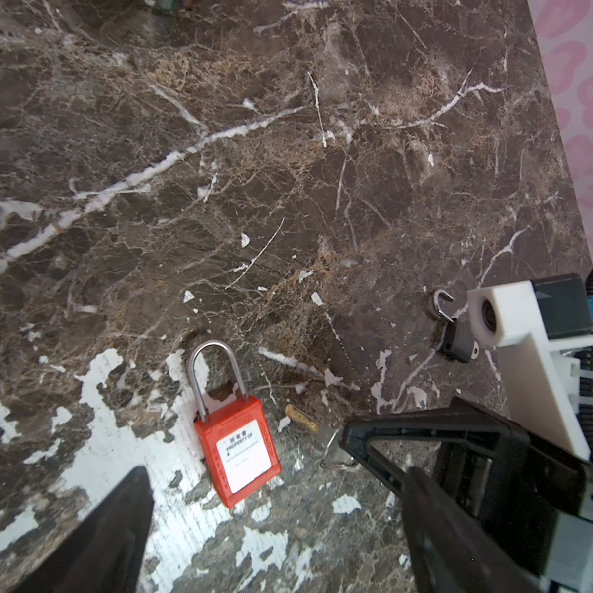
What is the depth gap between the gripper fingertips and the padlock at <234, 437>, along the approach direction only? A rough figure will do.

Around 8 centimetres forward.

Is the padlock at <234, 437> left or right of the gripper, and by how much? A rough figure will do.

I'd say 2 centimetres left.

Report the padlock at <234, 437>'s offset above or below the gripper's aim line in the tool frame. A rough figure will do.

The gripper should go 7 centimetres down.

